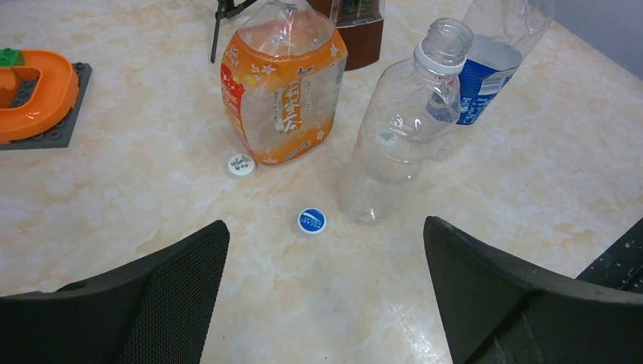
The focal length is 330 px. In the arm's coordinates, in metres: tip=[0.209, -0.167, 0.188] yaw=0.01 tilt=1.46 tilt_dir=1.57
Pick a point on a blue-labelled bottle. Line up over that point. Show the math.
Blue-labelled bottle: pixel (486, 76)
Going straight down, the gripper lands at: (304, 312)
Gap right in the picture: about 0.157 m
Gap up in the picture: about 0.187 m
Picture right, in the arm's axes = (cos(yaw), sin(yaw)) = (cos(0.01), sin(0.01)) = (1.000, 0.010)
Picture up, in the arm's axes = (-sin(yaw), cos(yaw)) = (-0.010, 1.000)
Move = gap right * picture right + gap up * picture up = 0.157 * (1.000, 0.010) + 0.187 * (-0.010, 1.000) = (0.155, 0.189) m
Goal = tip + move = (0.209, -0.167) + (0.155, 0.189) = (0.364, 0.022) m
Distance to move = sqrt(0.155^2 + 0.189^2) = 0.244 m
Already lined up (within 0.02 m)? 0.244 >= 0.02, so no
